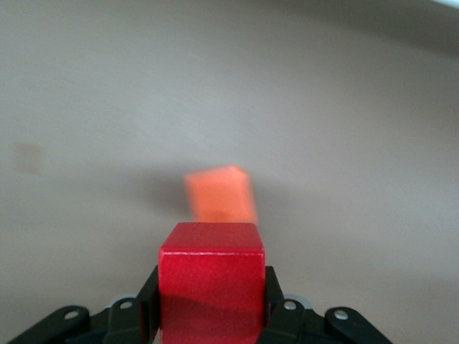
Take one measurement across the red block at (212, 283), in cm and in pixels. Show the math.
Actual size ≈ 4.9 cm
Opposite edges: (159, 283), (264, 283)
Apparent size = 264 - 159 = 105 px
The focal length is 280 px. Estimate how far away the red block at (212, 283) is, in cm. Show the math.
Depth = focal length × actual size / apparent size = 280 × 4.9 / 105 = 13.1 cm
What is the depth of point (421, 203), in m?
0.32
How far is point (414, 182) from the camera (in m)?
0.32
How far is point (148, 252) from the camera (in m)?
0.29
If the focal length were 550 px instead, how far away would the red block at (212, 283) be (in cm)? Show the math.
Depth = focal length × actual size / apparent size = 550 × 4.9 / 105 = 25.7 cm
